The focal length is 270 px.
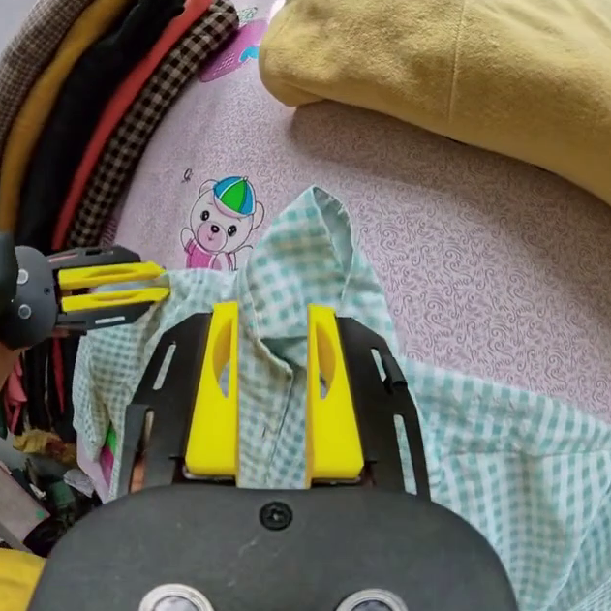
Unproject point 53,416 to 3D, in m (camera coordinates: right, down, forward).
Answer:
(-0.659, 0.303, 0.489)

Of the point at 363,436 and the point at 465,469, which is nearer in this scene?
the point at 363,436

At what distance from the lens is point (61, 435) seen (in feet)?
1.639

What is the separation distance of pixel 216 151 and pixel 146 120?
7.81 inches

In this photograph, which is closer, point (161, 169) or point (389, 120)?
point (389, 120)

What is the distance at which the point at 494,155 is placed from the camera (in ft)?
0.538

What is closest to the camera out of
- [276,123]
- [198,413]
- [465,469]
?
[198,413]

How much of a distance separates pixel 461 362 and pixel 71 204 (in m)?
0.624

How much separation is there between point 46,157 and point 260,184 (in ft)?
1.243

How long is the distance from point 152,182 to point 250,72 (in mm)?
225

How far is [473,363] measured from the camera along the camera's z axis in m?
0.171

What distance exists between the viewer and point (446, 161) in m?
0.183

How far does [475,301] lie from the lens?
0.173 meters

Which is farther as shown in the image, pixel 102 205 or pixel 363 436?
pixel 102 205

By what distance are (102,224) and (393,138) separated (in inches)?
21.10

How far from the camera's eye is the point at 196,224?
0.305 m

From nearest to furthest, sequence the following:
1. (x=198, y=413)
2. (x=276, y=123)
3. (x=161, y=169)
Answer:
(x=198, y=413), (x=276, y=123), (x=161, y=169)

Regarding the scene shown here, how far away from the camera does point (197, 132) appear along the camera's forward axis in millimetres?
328

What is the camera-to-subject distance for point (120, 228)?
0.405m

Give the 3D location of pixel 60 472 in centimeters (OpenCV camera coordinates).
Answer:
(-220.2, 157.0, 156.5)

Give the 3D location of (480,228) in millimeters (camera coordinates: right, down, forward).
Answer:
(127, -54, 172)

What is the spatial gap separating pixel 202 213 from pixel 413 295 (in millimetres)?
250

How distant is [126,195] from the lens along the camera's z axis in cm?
40.5
